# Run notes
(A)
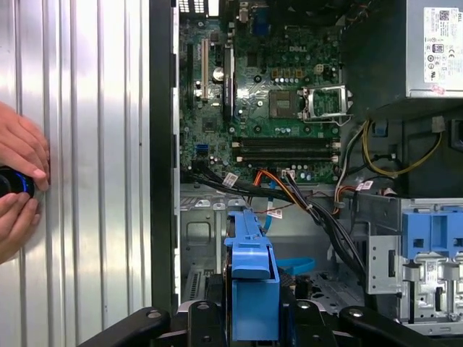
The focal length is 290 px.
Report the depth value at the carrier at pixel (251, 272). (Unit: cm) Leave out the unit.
12.2
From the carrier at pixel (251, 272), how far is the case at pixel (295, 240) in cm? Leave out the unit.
34.5
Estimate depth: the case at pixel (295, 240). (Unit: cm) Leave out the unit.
45.0
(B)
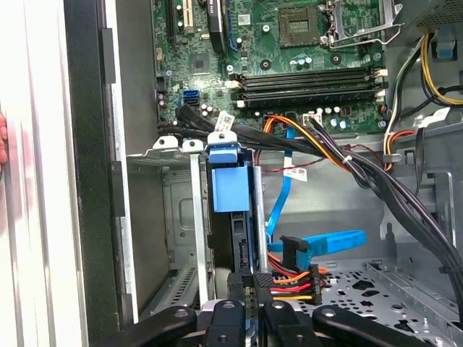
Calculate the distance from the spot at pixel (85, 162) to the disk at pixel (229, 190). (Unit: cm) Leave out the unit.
8.2
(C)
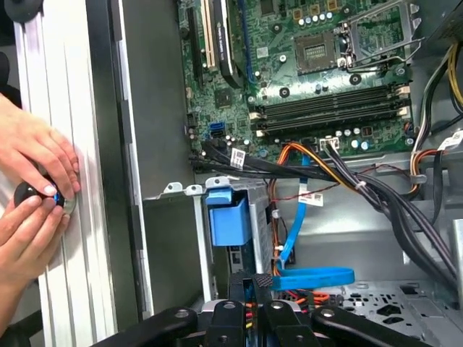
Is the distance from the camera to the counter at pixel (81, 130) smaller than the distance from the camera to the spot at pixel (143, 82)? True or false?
false
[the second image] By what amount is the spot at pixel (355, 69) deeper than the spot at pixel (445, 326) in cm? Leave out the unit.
11.1
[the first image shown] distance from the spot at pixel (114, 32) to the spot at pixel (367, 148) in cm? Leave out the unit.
42.6
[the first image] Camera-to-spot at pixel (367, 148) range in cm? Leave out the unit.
44.5
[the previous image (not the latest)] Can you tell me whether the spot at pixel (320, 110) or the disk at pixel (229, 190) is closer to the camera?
disk at pixel (229, 190)
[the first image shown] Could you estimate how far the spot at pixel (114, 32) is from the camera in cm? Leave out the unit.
42.9
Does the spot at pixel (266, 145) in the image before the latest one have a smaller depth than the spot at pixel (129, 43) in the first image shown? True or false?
true
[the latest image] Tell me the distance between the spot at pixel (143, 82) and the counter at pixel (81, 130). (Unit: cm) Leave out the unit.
23.5
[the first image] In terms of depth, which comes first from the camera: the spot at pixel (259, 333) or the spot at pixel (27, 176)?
spot at pixel (259, 333)
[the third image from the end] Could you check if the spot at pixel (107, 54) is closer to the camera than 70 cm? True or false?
true
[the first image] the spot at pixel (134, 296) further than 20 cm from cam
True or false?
true
